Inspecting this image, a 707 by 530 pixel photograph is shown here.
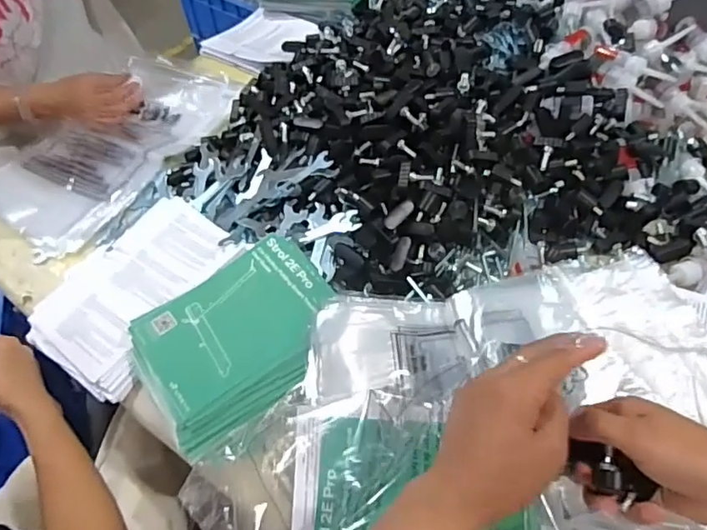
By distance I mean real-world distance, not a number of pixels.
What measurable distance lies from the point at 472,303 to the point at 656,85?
42.1 centimetres

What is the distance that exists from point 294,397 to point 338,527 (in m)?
0.112

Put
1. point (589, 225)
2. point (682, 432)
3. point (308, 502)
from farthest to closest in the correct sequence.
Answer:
1. point (589, 225)
2. point (308, 502)
3. point (682, 432)

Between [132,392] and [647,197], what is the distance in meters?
0.578

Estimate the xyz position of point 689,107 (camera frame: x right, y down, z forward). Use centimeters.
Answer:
(41.9, -19.6, 72.8)

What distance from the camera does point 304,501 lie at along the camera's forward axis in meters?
0.473

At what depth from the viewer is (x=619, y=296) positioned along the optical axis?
0.511m

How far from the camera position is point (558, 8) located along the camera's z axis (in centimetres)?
76.9

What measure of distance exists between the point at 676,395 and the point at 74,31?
38.90 inches

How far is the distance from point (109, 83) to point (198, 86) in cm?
13.3

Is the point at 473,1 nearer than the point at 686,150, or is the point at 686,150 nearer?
the point at 686,150

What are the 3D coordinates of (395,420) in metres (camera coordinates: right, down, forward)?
(0.035, 0.131, 0.481)

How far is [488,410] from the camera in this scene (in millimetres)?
345

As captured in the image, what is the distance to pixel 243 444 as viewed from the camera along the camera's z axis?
19.07 inches

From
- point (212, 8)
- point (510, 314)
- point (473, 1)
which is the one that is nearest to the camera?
point (510, 314)

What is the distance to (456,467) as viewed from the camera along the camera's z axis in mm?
347

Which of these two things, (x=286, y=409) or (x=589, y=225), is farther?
(x=589, y=225)

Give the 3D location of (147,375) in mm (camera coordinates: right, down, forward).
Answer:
(-194, 104, 529)

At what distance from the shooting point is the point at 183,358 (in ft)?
1.712

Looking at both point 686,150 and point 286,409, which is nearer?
point 286,409

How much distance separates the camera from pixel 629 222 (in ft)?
2.041

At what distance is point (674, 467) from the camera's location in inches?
13.51

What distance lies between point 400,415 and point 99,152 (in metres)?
0.591
